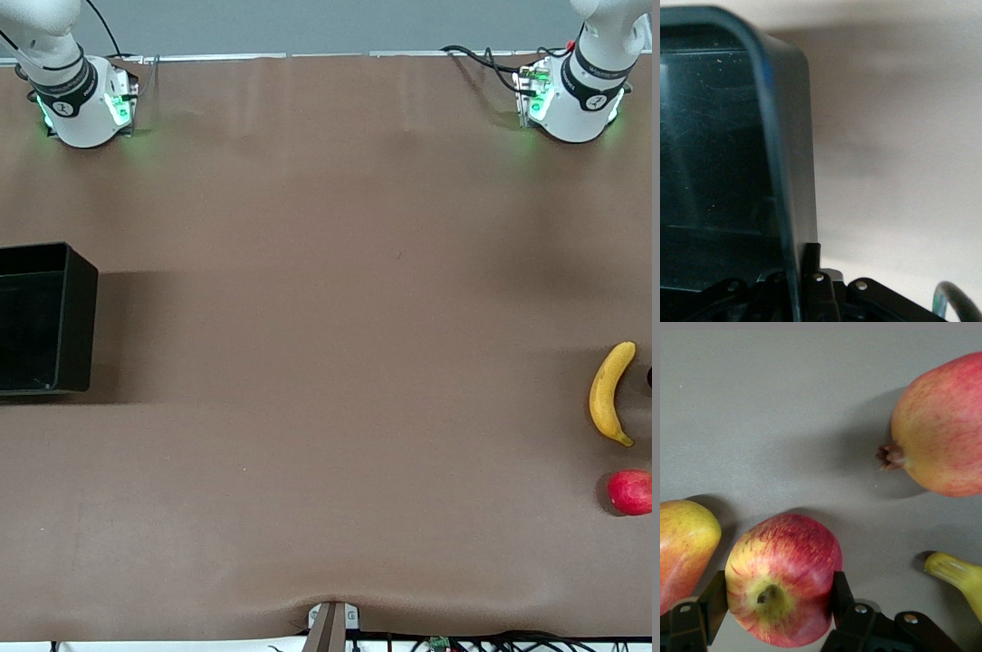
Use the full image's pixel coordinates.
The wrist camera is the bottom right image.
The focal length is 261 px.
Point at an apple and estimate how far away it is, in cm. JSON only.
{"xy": [781, 588], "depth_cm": 13.2}
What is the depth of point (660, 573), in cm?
15.5
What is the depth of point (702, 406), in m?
0.193
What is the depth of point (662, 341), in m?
0.191
